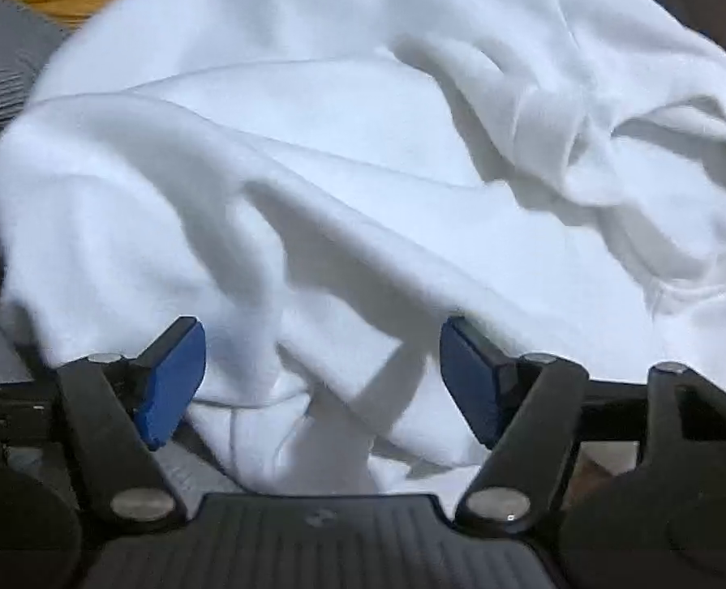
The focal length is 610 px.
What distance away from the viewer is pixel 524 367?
110 millimetres

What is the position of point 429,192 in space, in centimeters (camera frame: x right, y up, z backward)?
(2.2, 3.3, -19.5)

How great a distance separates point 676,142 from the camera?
0.267 meters

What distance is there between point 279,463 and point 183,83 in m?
0.123

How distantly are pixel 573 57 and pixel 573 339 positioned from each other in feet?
0.445

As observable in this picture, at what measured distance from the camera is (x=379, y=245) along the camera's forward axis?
0.519ft

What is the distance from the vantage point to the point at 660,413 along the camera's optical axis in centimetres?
8.2

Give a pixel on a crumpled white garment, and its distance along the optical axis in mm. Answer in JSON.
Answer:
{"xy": [350, 142], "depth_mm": 196}

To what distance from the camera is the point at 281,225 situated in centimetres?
15.4

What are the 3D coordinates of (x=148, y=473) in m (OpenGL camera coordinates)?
(-0.026, -0.023, -0.070)

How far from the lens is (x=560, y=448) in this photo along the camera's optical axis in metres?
0.078

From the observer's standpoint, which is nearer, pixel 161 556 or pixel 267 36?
pixel 161 556

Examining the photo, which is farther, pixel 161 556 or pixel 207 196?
pixel 207 196

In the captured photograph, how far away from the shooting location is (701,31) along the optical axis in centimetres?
27.9

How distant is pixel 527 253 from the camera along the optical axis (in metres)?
0.210

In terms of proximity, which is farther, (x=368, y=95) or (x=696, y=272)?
(x=696, y=272)

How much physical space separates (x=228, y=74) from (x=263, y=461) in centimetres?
12.4
